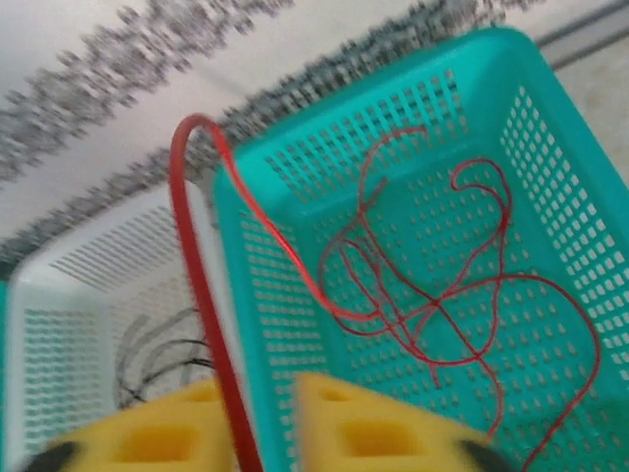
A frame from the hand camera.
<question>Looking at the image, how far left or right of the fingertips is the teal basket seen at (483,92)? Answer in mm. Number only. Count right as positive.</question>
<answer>172</answer>
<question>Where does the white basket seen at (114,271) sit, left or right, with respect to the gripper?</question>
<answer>left</answer>
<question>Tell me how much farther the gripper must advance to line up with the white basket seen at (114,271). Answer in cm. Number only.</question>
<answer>36.6</answer>
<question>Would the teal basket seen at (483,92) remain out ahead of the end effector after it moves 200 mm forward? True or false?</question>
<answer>true</answer>
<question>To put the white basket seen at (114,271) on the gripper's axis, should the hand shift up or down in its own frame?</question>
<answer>down</answer>
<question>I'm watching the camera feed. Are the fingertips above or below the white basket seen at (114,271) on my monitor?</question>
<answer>below</answer>
